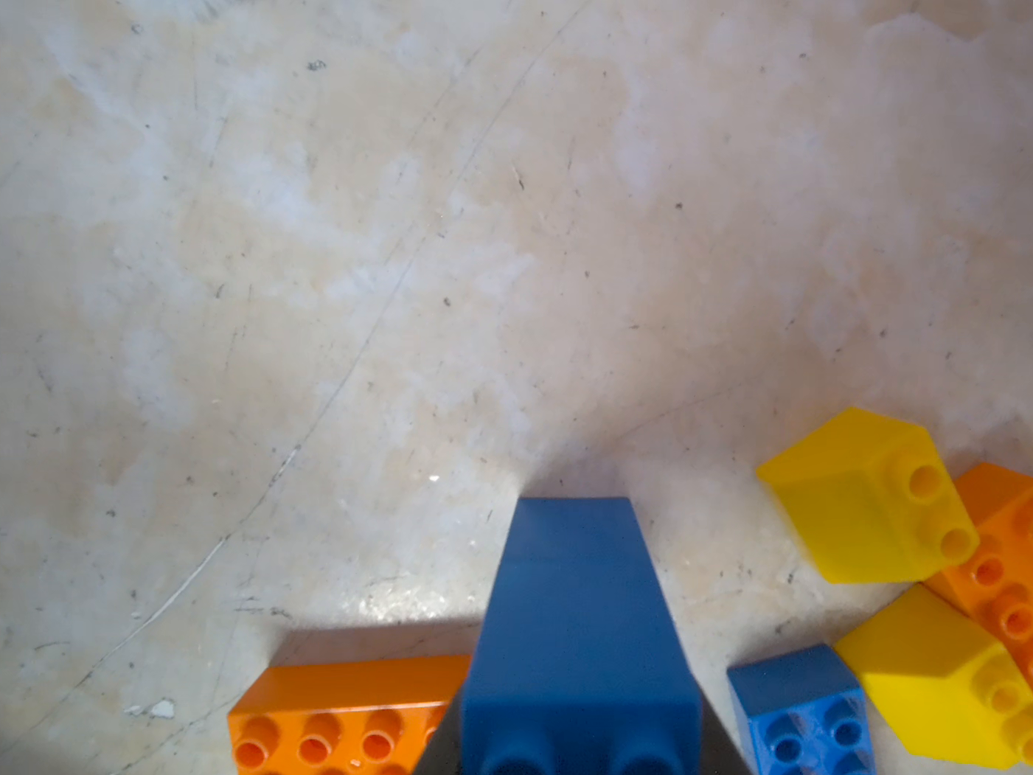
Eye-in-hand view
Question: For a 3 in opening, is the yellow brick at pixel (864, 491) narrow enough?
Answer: Yes

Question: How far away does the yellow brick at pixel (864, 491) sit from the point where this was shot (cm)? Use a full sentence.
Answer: Along the camera's viewing axis, the yellow brick at pixel (864, 491) is 11.5 cm out.

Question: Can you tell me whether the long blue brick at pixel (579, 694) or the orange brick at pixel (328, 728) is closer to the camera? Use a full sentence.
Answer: Of the two, the long blue brick at pixel (579, 694) and the orange brick at pixel (328, 728), the one nearest the camera is the long blue brick.

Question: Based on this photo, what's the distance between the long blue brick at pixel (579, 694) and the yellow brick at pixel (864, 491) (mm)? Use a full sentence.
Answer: A string stretched from the long blue brick at pixel (579, 694) to the yellow brick at pixel (864, 491) would measure 86 mm.

